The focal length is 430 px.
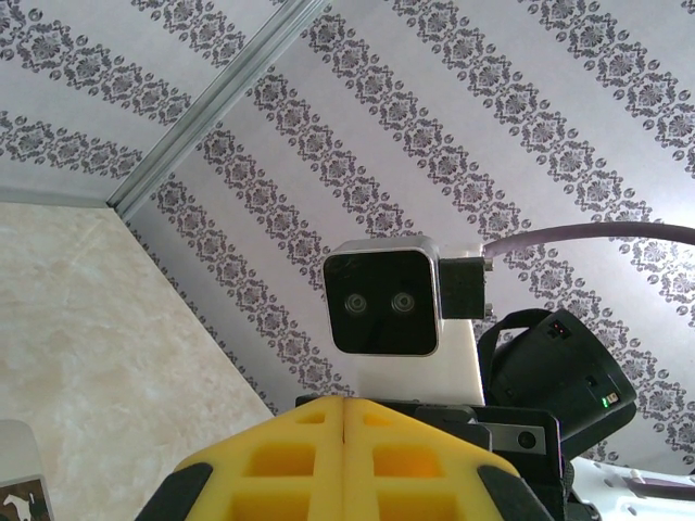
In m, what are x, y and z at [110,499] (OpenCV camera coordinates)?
(-0.220, 0.225, 0.403)

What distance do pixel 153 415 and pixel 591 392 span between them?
478 millimetres

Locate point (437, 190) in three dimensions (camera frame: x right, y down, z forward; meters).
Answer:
(0.155, -0.118, 0.686)

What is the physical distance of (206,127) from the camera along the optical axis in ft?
2.507

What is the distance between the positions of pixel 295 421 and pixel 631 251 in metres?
0.707

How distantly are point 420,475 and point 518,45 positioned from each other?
725 mm

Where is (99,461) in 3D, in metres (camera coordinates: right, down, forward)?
(-0.240, 0.197, 0.420)

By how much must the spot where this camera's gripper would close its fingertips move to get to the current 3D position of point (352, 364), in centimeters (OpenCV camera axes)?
(2.0, 13.8, 64.2)

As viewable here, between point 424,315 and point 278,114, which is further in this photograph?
point 278,114

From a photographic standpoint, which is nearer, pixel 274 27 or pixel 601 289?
pixel 601 289

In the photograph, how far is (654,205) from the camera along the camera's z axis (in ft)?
2.022

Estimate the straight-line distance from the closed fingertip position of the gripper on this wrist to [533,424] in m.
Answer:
0.100

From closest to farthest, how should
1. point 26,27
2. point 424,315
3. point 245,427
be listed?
point 424,315
point 26,27
point 245,427

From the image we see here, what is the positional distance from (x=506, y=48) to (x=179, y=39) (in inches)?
19.14

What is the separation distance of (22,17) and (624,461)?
0.986 metres

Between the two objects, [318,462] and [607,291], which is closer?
[318,462]

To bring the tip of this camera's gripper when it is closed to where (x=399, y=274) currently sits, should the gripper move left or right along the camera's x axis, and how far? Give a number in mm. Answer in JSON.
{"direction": "right", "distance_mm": 21}

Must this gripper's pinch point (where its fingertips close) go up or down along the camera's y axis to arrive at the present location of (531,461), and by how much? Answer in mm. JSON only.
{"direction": "down", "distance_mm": 38}

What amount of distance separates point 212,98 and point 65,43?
26.3cm

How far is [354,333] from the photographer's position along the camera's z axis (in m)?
0.167

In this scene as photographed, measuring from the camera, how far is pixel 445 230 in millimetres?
688

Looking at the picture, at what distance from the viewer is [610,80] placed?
0.616 metres

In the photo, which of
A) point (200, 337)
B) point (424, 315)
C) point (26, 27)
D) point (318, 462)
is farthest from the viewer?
point (200, 337)

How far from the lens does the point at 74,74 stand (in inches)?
21.26

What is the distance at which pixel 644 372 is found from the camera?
64.0 cm

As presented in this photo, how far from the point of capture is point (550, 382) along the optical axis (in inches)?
8.29

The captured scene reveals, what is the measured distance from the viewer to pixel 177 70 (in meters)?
0.654
